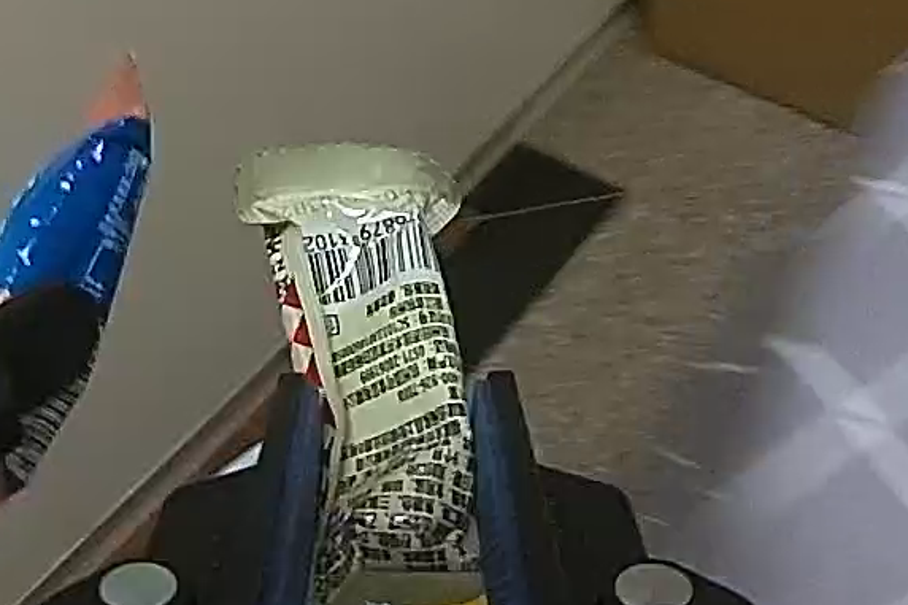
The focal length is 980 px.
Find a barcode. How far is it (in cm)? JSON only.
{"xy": [351, 272], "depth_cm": 13.2}
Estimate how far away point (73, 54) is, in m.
0.633
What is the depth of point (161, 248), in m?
0.768
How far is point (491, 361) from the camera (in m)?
0.973
